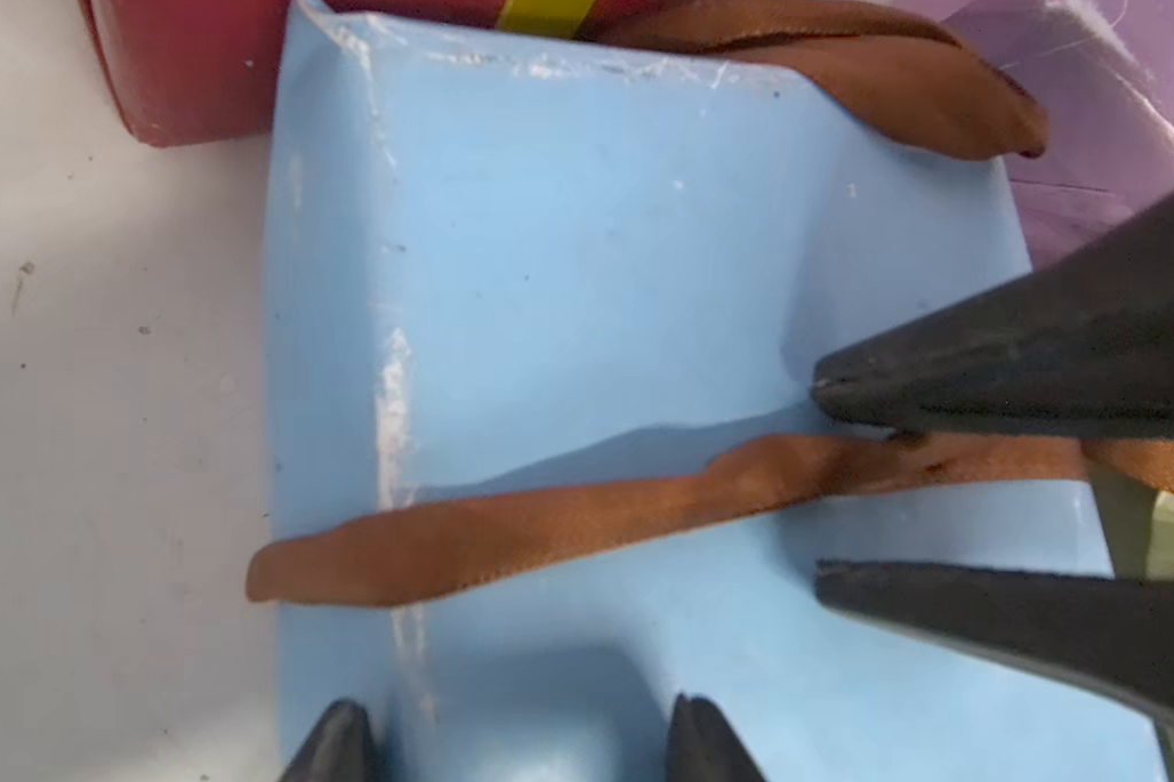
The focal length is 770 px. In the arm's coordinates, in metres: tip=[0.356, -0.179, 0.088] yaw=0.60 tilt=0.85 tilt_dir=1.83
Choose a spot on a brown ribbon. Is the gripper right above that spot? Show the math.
Brown ribbon: at (520, 534)
Where the gripper would land: (532, 743)
Offset right in the image ~ -0.005 m
Offset up in the image ~ 0.023 m
Image right, in the arm's axes = (cos(yaw), sin(yaw)) = (cos(0.60), sin(0.60)) = (0.825, 0.565)
Image up, in the arm's axes = (-sin(yaw), cos(yaw)) = (-0.565, 0.825)
Move = offset right * image right + offset up * image up = -0.005 * (0.825, 0.565) + 0.023 * (-0.565, 0.825) = (-0.017, 0.016) m
New position = tip + move = (0.356, -0.179) + (-0.017, 0.016) = (0.339, -0.163) m
Distance to move = sqrt((-0.017)**2 + 0.016**2) = 0.023 m
Lined up (within 0.02 m)? 0.023 >= 0.02, so no
